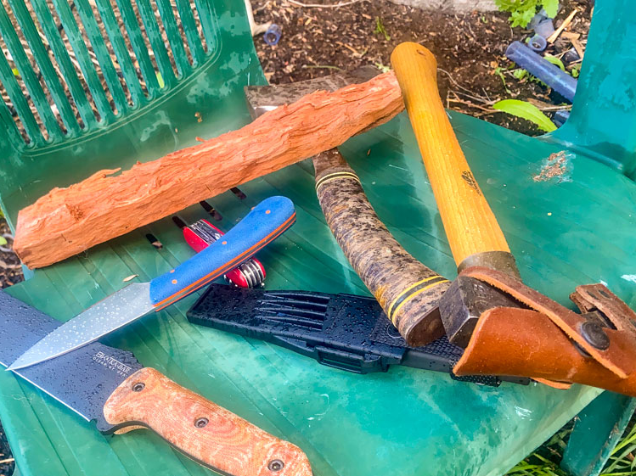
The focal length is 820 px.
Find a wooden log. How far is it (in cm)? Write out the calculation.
Pixel: (197, 171)
Endpoints: (14, 246), (397, 90)
Size in the image = sqrt((397 - 14)^2 + (246 - 90)^2) = 414 px
Physical size ≈ 29.8 cm
Distance from the camera = focal length * physical size / size in the image = 820 * 29.8 / 414 = 59.0 cm
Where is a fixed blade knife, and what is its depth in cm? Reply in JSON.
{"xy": [132, 400], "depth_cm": 49.4}
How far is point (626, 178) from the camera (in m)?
0.58
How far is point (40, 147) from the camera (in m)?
0.66
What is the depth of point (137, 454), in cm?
50.1
